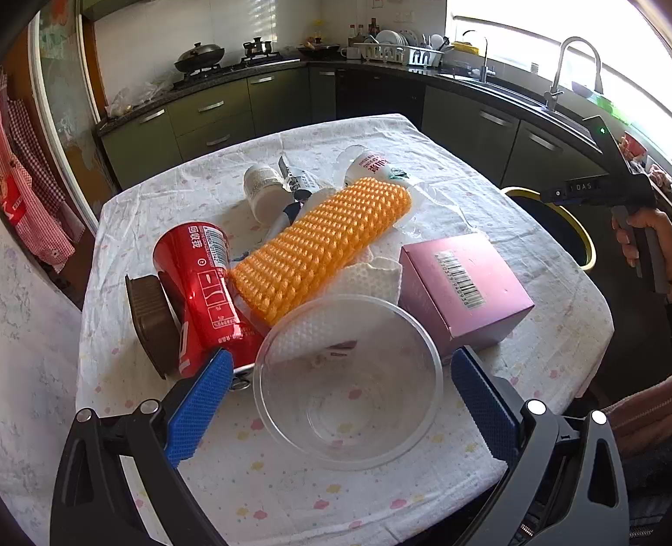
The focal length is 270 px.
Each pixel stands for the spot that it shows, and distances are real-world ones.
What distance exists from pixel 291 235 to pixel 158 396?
0.167 metres

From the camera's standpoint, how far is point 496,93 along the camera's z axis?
635mm

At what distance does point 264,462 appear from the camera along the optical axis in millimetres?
137

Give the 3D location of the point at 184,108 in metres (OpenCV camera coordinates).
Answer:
(-0.795, -0.870, 1.040)

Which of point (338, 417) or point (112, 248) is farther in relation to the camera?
point (112, 248)

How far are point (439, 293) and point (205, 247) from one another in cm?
15.0

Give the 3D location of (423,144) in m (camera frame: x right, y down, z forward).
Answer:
(0.162, -0.239, 0.436)

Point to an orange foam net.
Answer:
[323,243]

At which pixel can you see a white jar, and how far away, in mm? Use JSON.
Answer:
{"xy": [265, 193], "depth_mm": 251}

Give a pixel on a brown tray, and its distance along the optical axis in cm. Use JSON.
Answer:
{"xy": [152, 317], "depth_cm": 14.1}

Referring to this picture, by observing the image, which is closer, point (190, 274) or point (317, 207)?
point (190, 274)

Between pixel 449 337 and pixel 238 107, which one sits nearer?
pixel 449 337

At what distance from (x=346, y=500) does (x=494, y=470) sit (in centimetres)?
10.3

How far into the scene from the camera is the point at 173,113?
1.021 m

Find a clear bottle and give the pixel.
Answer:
(375,165)

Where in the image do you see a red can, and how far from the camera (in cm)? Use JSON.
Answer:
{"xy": [202, 287], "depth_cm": 13.9}

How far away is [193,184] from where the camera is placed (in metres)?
0.356

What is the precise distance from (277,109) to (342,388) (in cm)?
162.0

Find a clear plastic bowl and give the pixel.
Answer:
[349,382]

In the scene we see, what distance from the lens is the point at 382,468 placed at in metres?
0.134

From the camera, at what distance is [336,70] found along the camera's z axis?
1.115m

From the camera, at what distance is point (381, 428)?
152 millimetres

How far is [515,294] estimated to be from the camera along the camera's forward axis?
15.3cm
